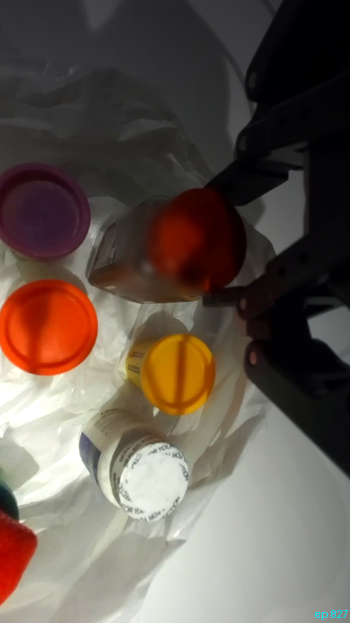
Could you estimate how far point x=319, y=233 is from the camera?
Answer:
3.2 inches
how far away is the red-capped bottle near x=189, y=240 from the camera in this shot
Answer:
5.8 inches
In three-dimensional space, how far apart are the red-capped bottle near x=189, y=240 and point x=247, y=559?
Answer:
12.1 inches
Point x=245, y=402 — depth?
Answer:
7.7 inches
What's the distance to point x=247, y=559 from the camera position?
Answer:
12.5 inches
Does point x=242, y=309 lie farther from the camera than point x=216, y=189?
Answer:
nope
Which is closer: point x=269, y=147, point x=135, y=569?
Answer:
point x=269, y=147
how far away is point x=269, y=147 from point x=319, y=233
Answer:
1.5 inches
